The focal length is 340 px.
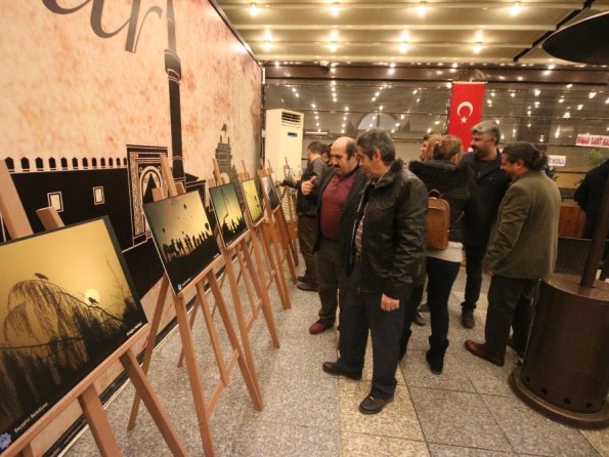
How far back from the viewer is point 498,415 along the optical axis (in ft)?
6.53

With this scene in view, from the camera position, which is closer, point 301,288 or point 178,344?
point 178,344

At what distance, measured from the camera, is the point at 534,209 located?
85.5 inches

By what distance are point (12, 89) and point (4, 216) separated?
36.2 inches

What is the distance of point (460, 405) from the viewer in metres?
2.05

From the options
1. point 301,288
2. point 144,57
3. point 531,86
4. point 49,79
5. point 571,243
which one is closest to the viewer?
point 49,79

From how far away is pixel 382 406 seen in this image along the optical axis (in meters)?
1.96

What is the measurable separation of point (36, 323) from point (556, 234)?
2675 mm

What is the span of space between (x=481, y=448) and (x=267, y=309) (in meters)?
1.42

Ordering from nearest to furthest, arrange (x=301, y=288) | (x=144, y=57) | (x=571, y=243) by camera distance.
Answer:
(x=144, y=57) → (x=571, y=243) → (x=301, y=288)

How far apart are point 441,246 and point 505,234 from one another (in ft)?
1.55

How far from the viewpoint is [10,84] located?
1366 millimetres

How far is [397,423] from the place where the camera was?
73.9 inches

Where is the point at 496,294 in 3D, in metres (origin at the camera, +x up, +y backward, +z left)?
(-0.45, -2.37, -1.30)

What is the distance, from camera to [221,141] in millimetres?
4009

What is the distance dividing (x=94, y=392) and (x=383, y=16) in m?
6.12

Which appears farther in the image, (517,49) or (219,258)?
(517,49)

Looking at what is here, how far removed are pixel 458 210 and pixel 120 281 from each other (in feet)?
6.49

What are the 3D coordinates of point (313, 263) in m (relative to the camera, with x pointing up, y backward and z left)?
(-0.38, -3.73, -0.10)

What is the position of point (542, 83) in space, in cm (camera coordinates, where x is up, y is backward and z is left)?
(248, -605, -407)

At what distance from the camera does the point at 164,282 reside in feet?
4.96

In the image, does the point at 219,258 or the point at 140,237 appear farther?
the point at 140,237

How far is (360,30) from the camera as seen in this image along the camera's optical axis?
5944mm
